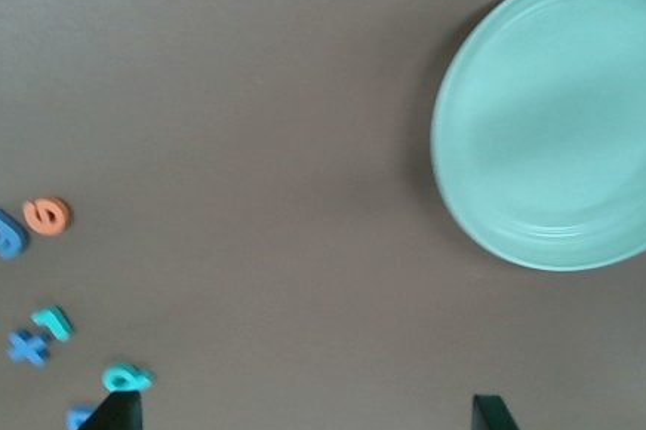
Question: The blue plate located at <588, 119>: nearer than 700 millimeters to the end effector's fingertips?
Options: Yes | No
Answer: Yes

